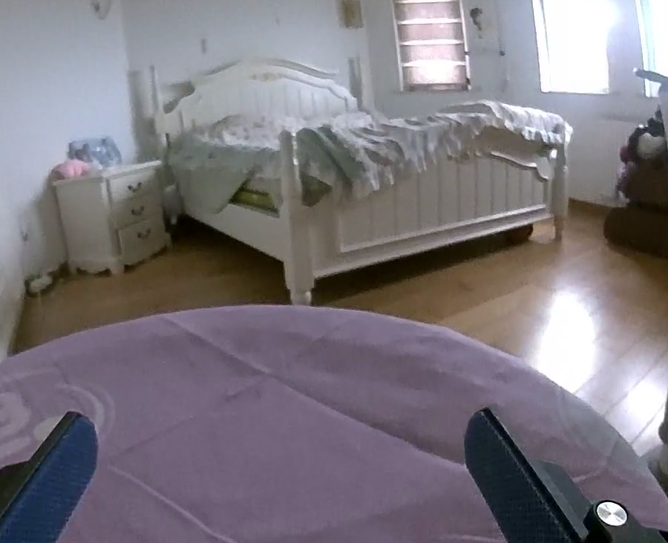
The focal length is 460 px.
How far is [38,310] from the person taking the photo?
197.5 cm

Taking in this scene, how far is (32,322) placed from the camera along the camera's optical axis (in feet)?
6.028

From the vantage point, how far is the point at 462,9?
366.4 centimetres

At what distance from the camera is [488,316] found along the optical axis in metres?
1.700

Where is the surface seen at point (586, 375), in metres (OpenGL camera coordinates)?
(0.810, -0.312, -1.277)

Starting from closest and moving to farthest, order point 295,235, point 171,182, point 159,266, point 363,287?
point 295,235 < point 363,287 < point 159,266 < point 171,182

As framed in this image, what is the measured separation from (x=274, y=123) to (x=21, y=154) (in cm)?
178.9

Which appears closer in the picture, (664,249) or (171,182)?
(664,249)

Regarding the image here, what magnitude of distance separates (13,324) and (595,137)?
12.728 feet

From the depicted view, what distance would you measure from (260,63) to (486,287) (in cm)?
255.9

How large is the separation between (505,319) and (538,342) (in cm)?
19.1

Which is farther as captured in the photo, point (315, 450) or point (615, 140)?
point (615, 140)

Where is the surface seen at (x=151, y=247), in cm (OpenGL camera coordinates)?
(-112.3, 15.5, -270.3)

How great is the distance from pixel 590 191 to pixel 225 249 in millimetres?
2743

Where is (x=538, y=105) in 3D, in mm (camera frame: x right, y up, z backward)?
(1745, 1389, -3428)

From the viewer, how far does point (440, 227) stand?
2.049 meters

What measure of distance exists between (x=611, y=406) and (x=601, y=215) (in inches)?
93.78

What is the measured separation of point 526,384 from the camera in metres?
0.300

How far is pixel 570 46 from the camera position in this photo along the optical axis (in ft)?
10.184

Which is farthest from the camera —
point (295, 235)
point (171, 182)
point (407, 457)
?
point (171, 182)

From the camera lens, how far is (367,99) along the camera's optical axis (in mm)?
4026

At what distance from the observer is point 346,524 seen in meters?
0.205

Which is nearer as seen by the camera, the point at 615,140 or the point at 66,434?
the point at 66,434
